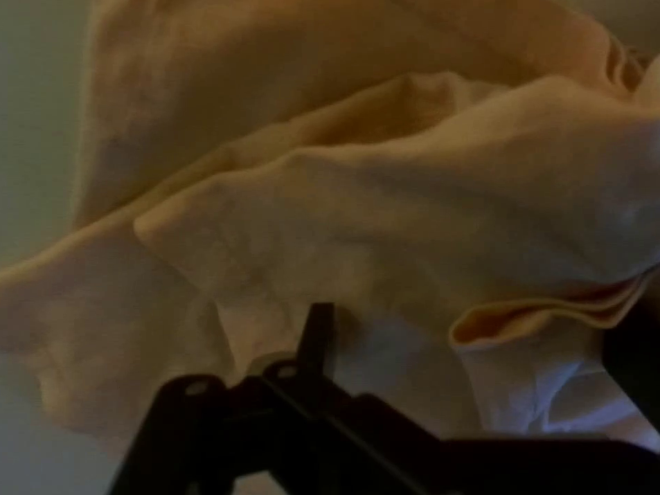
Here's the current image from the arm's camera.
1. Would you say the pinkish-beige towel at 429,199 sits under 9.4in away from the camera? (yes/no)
Yes.
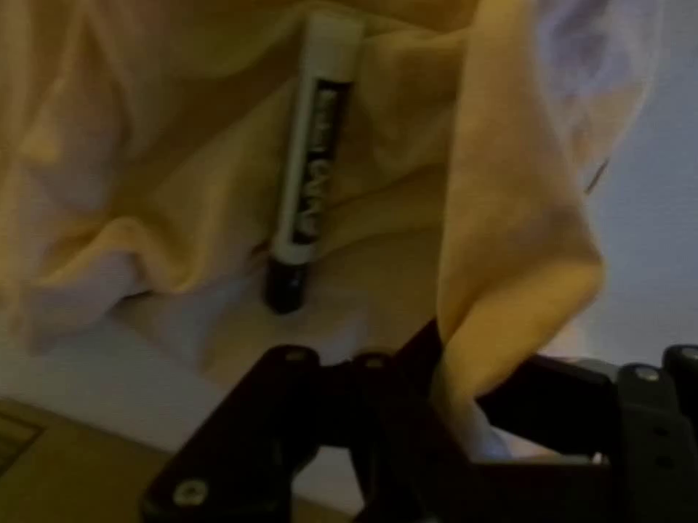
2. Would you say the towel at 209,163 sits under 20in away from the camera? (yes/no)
Yes.
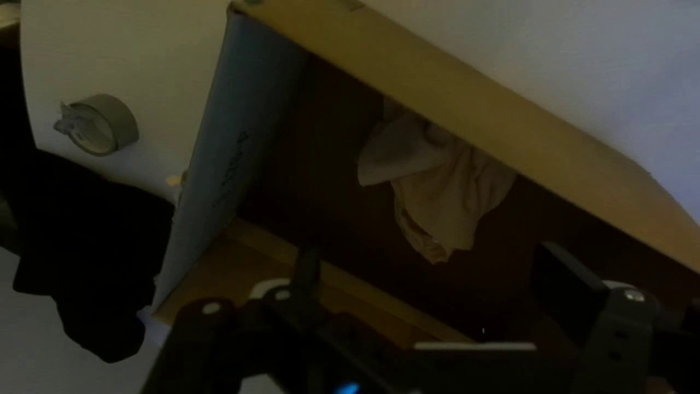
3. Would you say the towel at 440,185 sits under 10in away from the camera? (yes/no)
No.
